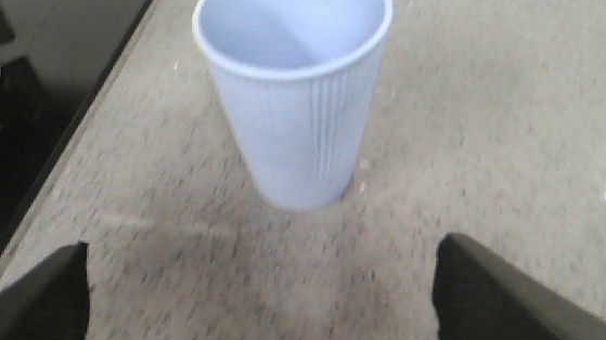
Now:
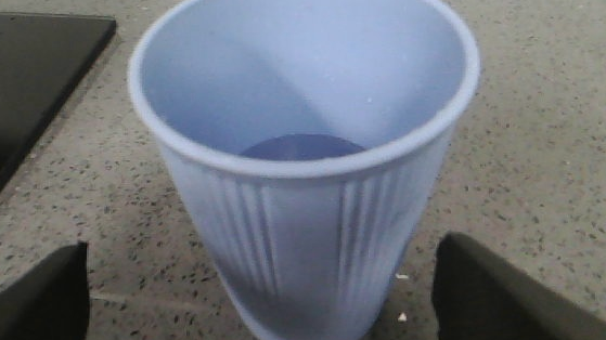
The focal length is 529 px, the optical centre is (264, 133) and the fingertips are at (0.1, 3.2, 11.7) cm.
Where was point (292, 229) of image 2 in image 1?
[285, 113]
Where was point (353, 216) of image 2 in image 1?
[319, 104]
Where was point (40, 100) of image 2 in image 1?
[105, 46]
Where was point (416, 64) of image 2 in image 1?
[359, 15]
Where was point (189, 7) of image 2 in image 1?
out of view
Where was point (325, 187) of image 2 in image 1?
[302, 86]
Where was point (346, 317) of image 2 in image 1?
[321, 178]
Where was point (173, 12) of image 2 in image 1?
out of view
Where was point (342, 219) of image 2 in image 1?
[312, 106]
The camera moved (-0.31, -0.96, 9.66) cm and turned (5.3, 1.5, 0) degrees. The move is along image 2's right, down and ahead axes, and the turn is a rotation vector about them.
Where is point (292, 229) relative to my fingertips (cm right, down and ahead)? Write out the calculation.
Match in image 1: (285, 113)
Lens distortion: small
With the camera's turn undone = (285, 113) rotated by (-5.3, -1.5, 0) degrees = (271, 162)
Parallax in y = 162 − 229 = -67 px
Pixels from centre = 162 − 133 = 29 px
Depth = (focal length × move down − pixels from centre × move ahead) / parallax = (529 × (-0.96) − 29 × 9.66) / (-67) = (-507.84 − 280.14) / (-67) = -787.98 / (-67) = 11.8 cm
Right of the camera = (x − centre x) × depth / focal length = (292 − 264) × 11.8 / 529 = 0.6 cm
Down from the camera = (y − centre y) × depth / focal length = (229 − 133) × 11.8 / 529 = 2.1 cm
From the fingertips = (right, down, depth) − fingertips = (0.6, 2.1, 11.8) − (0.1, 3.2, 11.7) = (0.5, -1.1, 0.1) cm
Between the fingers? yes
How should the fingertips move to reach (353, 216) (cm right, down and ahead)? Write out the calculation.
Match in image 1: (319, 104)
Lens distortion: small
With the camera's turn undone = (319, 104) rotated by (-5.3, -1.5, 0) degrees = (305, 153)
Parallax in y = 153 − 216 = -63 px
Pixels from centre = 153 − 133 = 20 px
Depth = (focal length × move down − pixels from centre × move ahead) / parallax = (529 × (-0.96) − 20 × 9.66) / (-63) = (-507.84 − 193.2) / (-63) = -701.04 / (-63) = 11.1 cm
Right of the camera = (x − centre x) × depth / focal length = (353 − 264) × 11.1 / 529 = 1.9 cm
Down from the camera = (y − centre y) × depth / focal length = (216 − 133) × 11.1 / 529 = 1.7 cm
From the fingertips = (right, down, depth) − fingertips = (1.9, 1.7, 11.1) − (0.1, 3.2, 11.7) = (1.8, -1.5, -0.6) cm
Between the fingers? maybe
